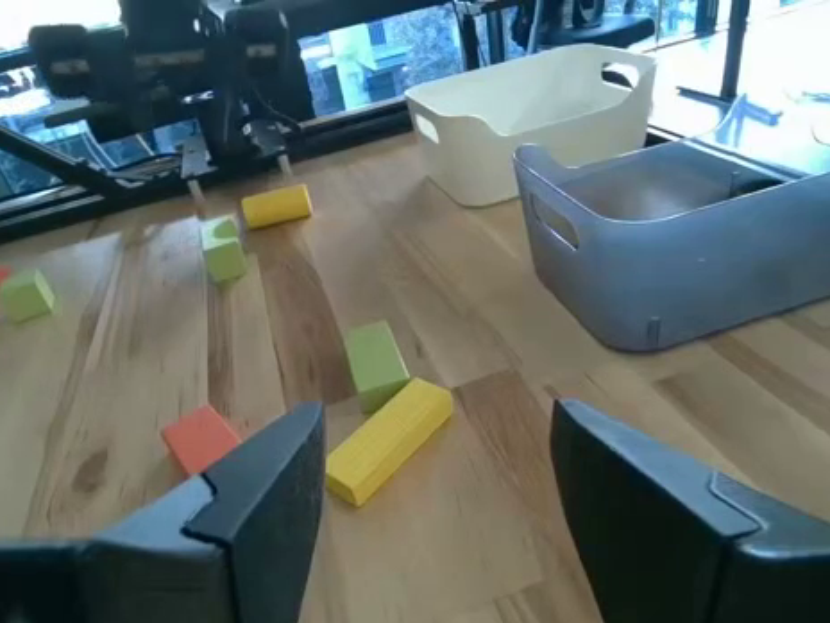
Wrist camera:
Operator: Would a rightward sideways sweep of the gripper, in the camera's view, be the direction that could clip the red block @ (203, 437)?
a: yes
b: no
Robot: b
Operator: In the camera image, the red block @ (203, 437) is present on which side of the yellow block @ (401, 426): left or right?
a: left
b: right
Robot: a
